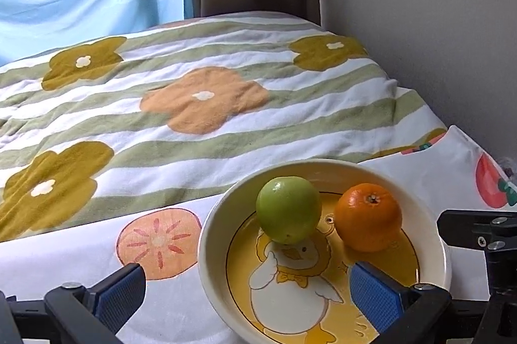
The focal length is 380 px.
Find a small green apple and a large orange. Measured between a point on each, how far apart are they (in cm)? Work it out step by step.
Small green apple: at (288, 203), depth ≈ 28.7 cm
Large orange: at (367, 214), depth ≈ 27.9 cm
Gap across the image ≈ 6.2 cm
Depth gap = 28.7 − 27.9 = 0.8 cm
Total distance = √(gap across the image² + depth gap²) = √(6.2² + 0.8²) = 6.3 cm
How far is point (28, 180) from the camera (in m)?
0.661
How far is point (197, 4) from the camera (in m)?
1.344
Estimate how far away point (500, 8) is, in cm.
62.8
